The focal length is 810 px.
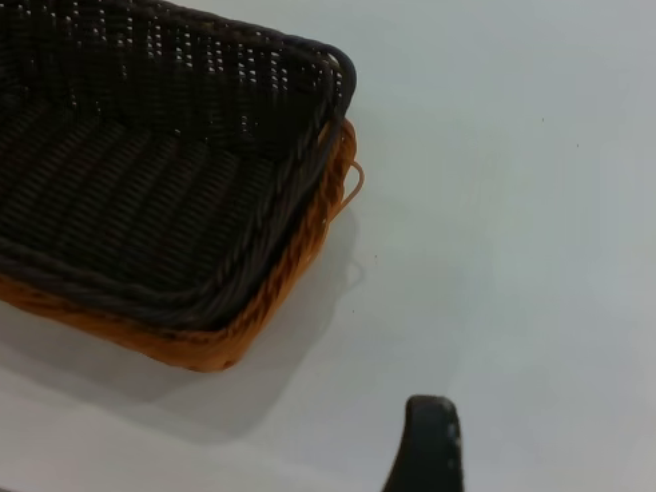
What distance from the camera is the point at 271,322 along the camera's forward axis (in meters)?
0.540

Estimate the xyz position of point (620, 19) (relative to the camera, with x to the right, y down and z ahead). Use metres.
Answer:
(0.260, -0.201, 0.715)

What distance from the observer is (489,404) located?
1.667 ft

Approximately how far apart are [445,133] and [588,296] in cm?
17.1

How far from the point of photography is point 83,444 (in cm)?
49.4

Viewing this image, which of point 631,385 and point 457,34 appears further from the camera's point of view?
point 457,34

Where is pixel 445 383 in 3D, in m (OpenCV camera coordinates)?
(0.075, 0.087, 0.516)

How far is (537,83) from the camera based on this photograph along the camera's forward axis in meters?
0.668

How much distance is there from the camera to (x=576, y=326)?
1.770 ft

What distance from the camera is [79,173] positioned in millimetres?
576

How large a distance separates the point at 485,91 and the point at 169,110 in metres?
0.258

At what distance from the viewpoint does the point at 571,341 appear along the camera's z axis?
53.3 cm

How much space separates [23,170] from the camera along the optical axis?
0.577 metres

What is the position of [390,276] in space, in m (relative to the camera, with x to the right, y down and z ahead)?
(0.043, 0.021, 0.561)

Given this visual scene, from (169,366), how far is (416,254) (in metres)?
0.184

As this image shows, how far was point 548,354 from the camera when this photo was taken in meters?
0.527

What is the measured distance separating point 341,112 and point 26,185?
9.60 inches

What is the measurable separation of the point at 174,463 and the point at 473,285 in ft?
0.744

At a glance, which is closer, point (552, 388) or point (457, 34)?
point (552, 388)

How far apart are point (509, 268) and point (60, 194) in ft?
1.029

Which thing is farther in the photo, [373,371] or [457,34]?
[457,34]
